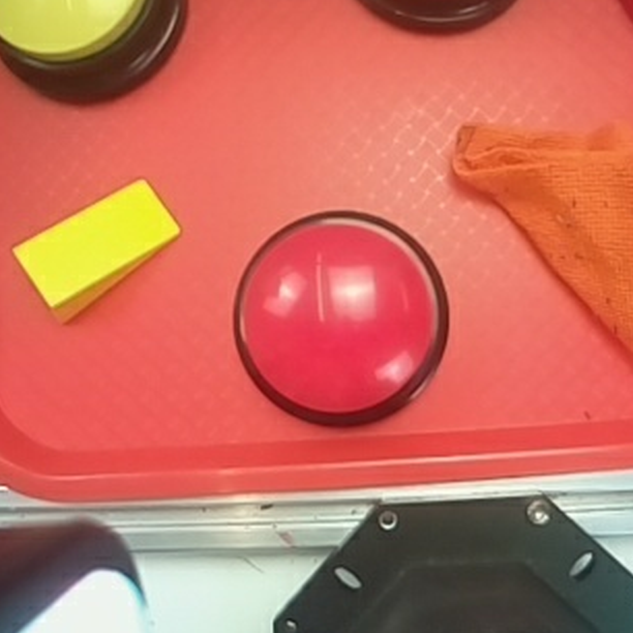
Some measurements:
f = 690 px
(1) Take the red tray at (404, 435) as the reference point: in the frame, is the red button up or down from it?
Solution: Up
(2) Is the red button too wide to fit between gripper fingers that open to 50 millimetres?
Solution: Yes
